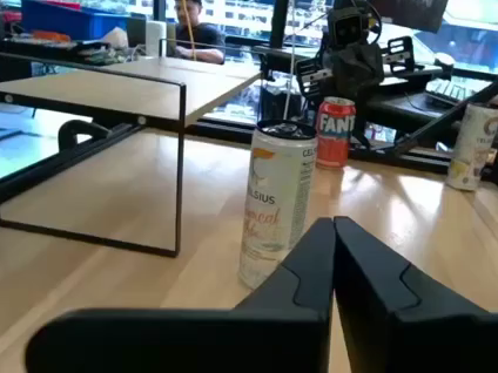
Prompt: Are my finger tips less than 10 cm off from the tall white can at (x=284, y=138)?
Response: Nope.

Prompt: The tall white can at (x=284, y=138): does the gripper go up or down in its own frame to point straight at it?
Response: Down.

